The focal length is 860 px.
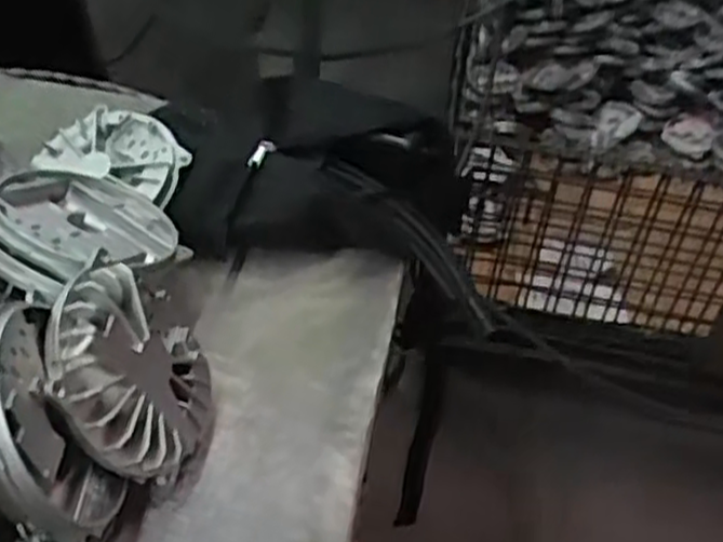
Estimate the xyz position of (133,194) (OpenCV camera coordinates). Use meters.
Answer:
(-0.149, -0.050, 0.558)

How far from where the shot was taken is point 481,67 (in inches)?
79.66

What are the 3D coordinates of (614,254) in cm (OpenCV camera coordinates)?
(43.2, -2.9, 146.7)

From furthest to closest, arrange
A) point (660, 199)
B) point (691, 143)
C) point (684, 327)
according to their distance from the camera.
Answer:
point (691, 143)
point (684, 327)
point (660, 199)

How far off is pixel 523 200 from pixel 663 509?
0.633 meters

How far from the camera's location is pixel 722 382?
4.989ft

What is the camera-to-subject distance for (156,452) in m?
0.422

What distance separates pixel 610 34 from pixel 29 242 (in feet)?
6.614

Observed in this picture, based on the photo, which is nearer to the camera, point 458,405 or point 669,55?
point 458,405

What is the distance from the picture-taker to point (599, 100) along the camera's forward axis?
2.137 m

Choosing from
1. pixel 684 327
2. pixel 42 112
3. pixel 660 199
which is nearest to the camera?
pixel 42 112

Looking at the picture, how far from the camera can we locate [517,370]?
1610 millimetres

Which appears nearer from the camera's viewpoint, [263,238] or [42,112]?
[263,238]

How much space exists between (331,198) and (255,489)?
8.59 inches

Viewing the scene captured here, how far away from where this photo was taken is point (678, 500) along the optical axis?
156.5 cm

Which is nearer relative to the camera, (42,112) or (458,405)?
(42,112)

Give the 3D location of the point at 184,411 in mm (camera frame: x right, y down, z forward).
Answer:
(-94, 75, 454)

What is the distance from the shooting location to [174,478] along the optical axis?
1.460 ft

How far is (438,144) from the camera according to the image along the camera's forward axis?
63.9cm

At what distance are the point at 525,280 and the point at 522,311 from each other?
5.9 centimetres

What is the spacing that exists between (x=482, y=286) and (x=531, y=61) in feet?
2.607

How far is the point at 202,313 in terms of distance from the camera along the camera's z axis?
1.756ft

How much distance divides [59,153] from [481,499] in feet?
3.878
